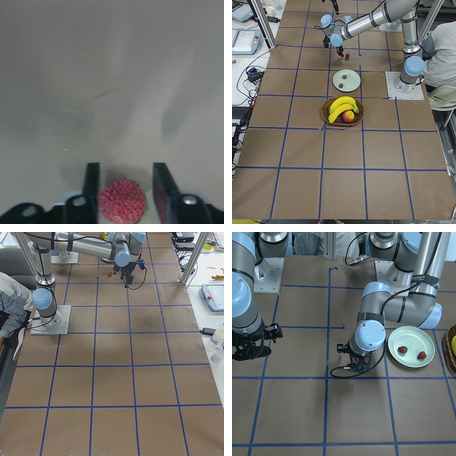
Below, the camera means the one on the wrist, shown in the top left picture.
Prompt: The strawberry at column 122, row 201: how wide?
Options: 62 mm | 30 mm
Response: 30 mm

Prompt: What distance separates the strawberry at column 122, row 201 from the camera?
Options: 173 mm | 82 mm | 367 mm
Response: 173 mm

